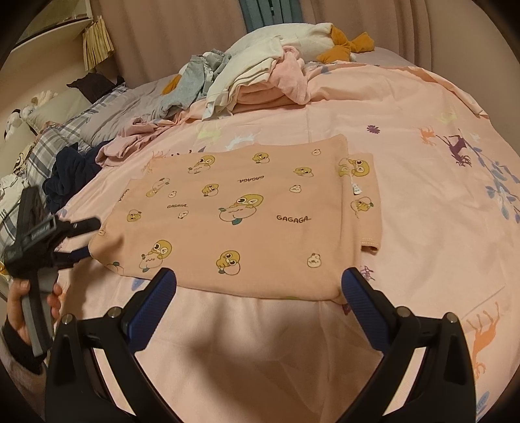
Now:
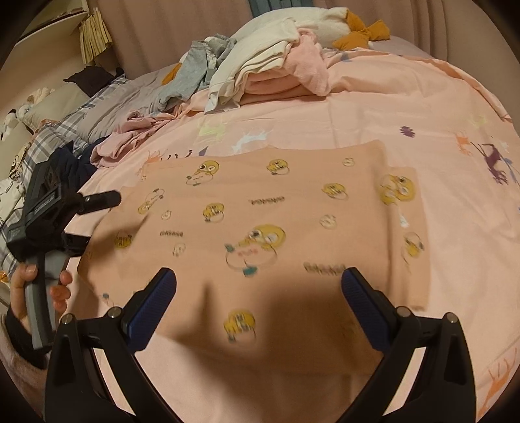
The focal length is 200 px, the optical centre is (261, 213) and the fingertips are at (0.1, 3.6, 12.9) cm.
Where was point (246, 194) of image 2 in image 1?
[236, 176]
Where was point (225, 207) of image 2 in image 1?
[219, 186]
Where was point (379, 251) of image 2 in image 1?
[334, 207]
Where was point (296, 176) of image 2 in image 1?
[275, 163]
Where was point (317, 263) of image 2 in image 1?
[287, 216]
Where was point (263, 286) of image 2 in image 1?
[246, 231]
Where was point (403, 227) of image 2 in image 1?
[357, 194]
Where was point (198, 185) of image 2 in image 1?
[198, 173]
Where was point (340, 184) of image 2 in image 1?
[308, 167]
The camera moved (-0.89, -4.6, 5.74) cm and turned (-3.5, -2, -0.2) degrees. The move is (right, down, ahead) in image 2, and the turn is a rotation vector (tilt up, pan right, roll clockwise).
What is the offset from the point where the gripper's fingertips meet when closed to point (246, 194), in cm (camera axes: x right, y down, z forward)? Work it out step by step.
In image 1: (236, 176)
Lens distortion: small
Corrected for the turn = (236, 176) rotated by (3.5, 2, 0.2) degrees = (243, 163)
Shift in y = 163 − 194 = -31 px
Pixels from centre = 163 − 213 = -50 px
Depth = (focal length × move down − pixels from centre × move ahead) ÷ shift = (200 × (-4.6) − (-50) × 5.74) ÷ (-31) = (-920 − (-287)) ÷ (-31) = -633 ÷ (-31) = 20.4 cm
Right of the camera = (x − centre x) × depth ÷ focal length = (246 − 261) × 20.4 ÷ 200 = -1.5 cm
Down from the camera = (y − centre y) × depth ÷ focal length = (194 − 213) × 20.4 ÷ 200 = -1.9 cm
From the fingertips = (right, down, depth) − fingertips = (-1.5, -1.9, 20.4) − (0.1, 3.6, 12.9) = (-1.6, -5.5, 7.5) cm
Between the fingers? no
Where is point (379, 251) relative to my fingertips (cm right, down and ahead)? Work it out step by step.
In image 1: (334, 207)
Lens distortion: too large to triangulate
Estimated depth ≈ 12.8 cm
Right of the camera ≈ 8.8 cm
Down from the camera ≈ 2.9 cm
From the fingertips = (right, down, depth) − fingertips = (8.8, 2.9, 12.8) − (0.1, 3.6, 12.9) = (8.7, -0.7, -0.1) cm
Between the fingers? no
